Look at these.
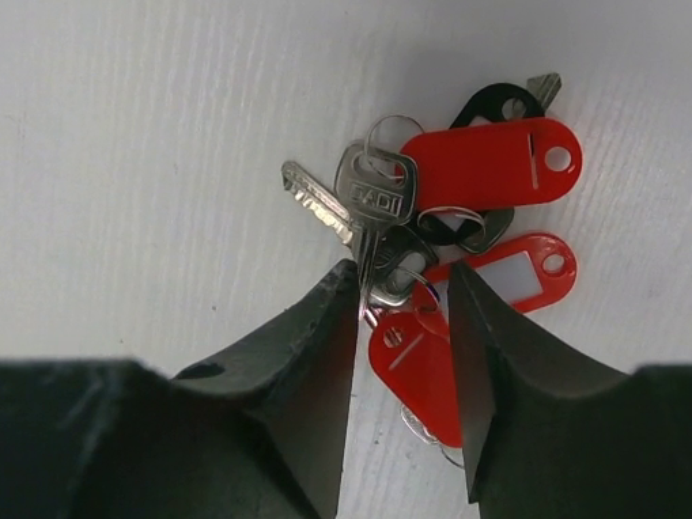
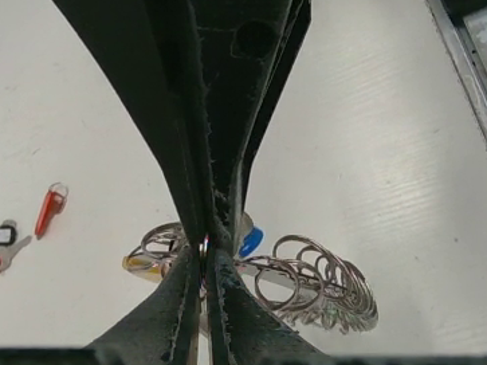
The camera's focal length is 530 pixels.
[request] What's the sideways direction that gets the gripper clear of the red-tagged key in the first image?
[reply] Left
